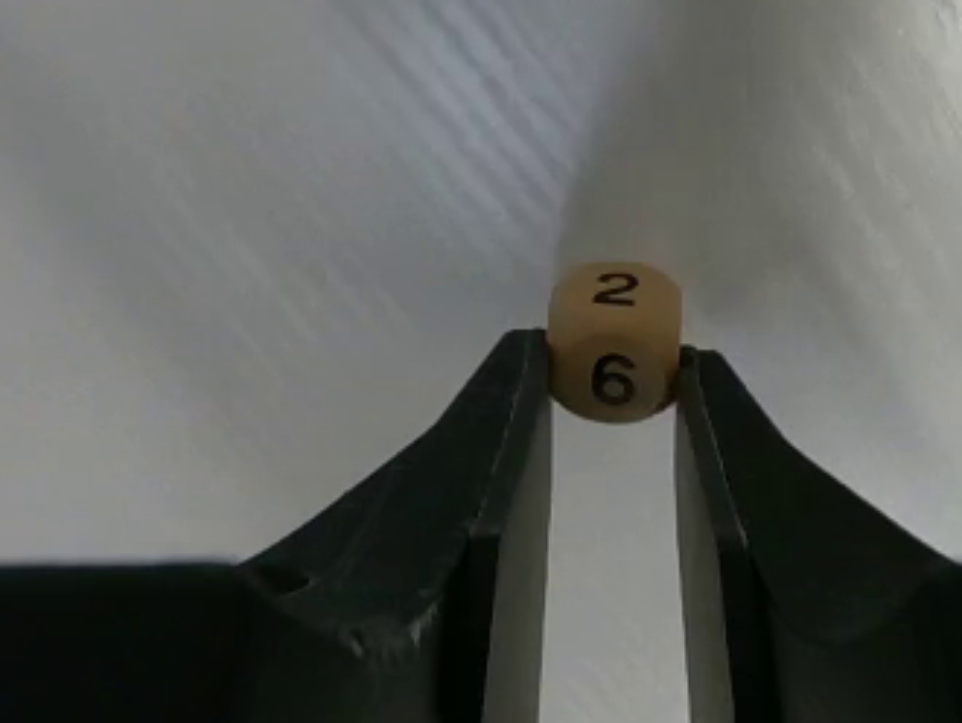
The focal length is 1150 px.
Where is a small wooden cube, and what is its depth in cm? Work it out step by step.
Pixel: (616, 310)
Opposite edges: (615, 263), (615, 421)
Size in pixels = 421 - 263 = 158 px
True size: about 2.0 cm
Distance from the camera = focal length * true size / size in pixels = 1150 * 2.0 / 158 = 14.6 cm
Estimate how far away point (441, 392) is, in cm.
17.0
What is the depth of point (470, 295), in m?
0.16
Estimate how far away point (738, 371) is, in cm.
16.2
